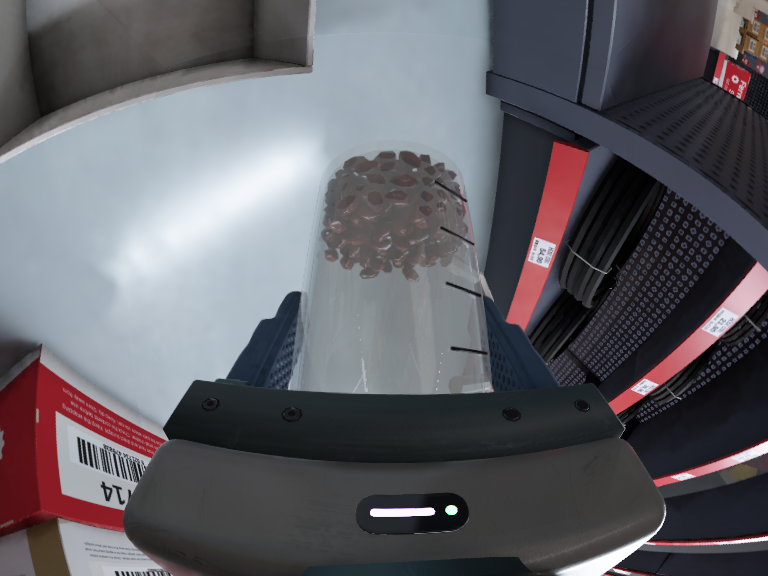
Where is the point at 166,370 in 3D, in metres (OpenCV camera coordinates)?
(-0.303, 0.115, 0.374)

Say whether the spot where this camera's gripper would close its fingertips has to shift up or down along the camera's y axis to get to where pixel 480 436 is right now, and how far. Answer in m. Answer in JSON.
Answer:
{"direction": "down", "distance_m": 0.020}

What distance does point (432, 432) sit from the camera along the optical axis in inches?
2.52

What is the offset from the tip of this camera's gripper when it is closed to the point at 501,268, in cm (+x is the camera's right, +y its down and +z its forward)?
(24.2, -5.2, 48.5)

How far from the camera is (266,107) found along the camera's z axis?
255 millimetres

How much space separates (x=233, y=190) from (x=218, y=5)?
18.0 centimetres

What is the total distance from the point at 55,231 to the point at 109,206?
0.212ft

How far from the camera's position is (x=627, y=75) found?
24.9cm

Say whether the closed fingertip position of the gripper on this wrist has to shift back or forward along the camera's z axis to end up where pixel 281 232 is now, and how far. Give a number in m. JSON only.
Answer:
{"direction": "forward", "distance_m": 0.196}

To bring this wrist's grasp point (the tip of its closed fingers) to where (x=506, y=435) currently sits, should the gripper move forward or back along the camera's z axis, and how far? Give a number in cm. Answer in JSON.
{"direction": "back", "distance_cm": 10.1}

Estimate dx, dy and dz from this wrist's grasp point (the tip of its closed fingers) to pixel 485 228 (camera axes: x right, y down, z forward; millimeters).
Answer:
(197, -129, 451)

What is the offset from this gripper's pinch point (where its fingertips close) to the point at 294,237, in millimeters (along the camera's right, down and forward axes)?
(-109, -72, 211)

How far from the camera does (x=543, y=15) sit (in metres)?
0.235

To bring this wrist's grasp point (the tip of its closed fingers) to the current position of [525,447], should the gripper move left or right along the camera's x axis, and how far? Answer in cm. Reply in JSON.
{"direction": "right", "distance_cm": 2.7}

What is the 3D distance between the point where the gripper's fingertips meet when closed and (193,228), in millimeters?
244

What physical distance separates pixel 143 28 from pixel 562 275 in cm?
60.3

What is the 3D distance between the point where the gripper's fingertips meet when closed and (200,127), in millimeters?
234

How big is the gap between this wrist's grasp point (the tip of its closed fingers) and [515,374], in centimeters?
7.6

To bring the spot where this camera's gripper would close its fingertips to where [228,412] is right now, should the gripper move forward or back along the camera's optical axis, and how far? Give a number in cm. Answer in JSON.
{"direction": "back", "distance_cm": 9.8}

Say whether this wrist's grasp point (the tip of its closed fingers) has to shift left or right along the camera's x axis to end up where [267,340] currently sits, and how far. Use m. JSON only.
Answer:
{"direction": "left", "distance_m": 0.046}
